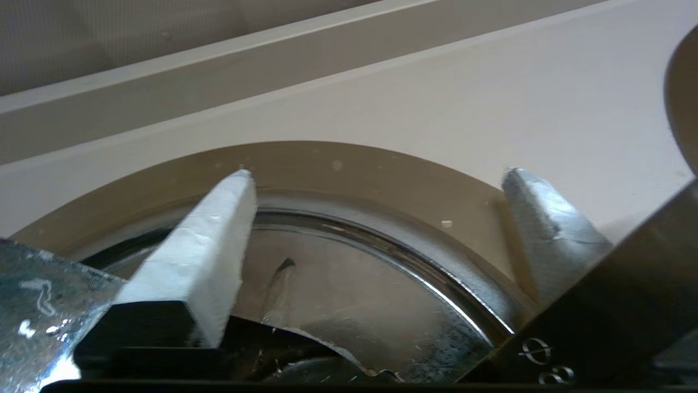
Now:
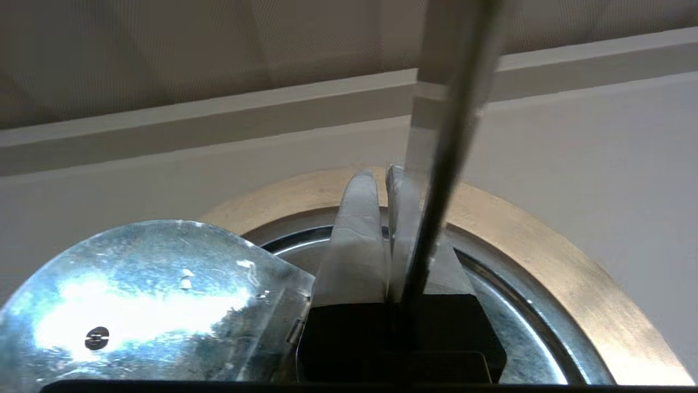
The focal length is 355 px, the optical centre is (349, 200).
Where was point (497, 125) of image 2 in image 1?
[402, 78]
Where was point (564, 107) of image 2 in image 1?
[479, 51]
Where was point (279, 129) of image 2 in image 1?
[128, 115]
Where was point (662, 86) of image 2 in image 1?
[582, 18]
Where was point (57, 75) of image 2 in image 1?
out of view
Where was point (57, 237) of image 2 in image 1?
out of view
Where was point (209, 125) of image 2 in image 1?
[26, 118]
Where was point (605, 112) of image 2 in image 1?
[525, 49]
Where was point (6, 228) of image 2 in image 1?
out of view
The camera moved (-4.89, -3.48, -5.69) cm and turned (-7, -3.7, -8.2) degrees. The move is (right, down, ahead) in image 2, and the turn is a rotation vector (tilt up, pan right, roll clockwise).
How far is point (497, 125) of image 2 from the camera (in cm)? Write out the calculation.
Same point in image 1: (402, 78)
Lens distortion: small
Without the rotation = (402, 78) rotated by (7, 3.7, 8.2) degrees = (450, 36)
Shift in y = 36 - 125 = -89 px
Pixels from centre = 36 - 200 = -164 px
Depth = (focal length * move down - pixels from centre * move ahead) / shift = (355 * (-3.48) - (-164) * (-5.69)) / (-89) = (-1235.4 - 933.16) / (-89) = -2168.56 / (-89) = 24.4 cm
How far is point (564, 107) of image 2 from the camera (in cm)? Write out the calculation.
Same point in image 1: (479, 51)
Lens distortion: small
Without the rotation = (479, 51) rotated by (7, 3.7, 8.2) degrees = (540, 16)
Shift in y = 16 - 107 = -91 px
Pixels from centre = 16 - 200 = -184 px
Depth = (focal length * move down - pixels from centre * move ahead) / shift = (355 * (-3.48) - (-184) * (-5.69)) / (-91) = (-1235.4 - 1046.96) / (-91) = -2282.36 / (-91) = 25.1 cm
